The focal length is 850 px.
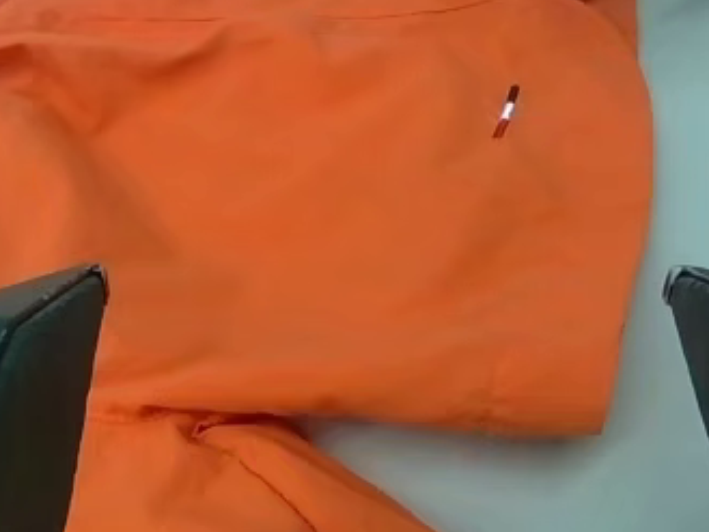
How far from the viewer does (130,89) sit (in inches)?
13.48

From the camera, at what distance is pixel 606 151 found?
0.900 feet

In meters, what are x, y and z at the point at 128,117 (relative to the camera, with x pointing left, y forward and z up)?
(0.090, 0.336, 0.060)

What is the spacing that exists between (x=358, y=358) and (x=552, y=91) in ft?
0.42

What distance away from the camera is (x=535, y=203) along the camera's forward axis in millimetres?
262

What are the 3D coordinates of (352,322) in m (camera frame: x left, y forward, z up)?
(0.001, 0.247, -0.016)

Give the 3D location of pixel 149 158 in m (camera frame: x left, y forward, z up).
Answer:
(0.078, 0.320, 0.041)

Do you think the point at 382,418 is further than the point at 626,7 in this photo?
No

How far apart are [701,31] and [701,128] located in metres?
0.06

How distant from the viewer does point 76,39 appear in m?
0.35

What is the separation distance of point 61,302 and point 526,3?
28.8cm

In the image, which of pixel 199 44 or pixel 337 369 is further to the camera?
pixel 199 44

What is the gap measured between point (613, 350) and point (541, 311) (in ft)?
0.07

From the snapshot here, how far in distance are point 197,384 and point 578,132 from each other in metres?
0.15

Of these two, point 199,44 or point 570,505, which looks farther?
point 199,44

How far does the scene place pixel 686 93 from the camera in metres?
0.30

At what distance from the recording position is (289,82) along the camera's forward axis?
1.086 ft

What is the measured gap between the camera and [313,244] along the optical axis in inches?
10.80

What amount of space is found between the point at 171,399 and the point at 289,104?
0.432ft

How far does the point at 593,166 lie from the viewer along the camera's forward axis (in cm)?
26.9

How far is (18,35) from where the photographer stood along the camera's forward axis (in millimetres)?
349
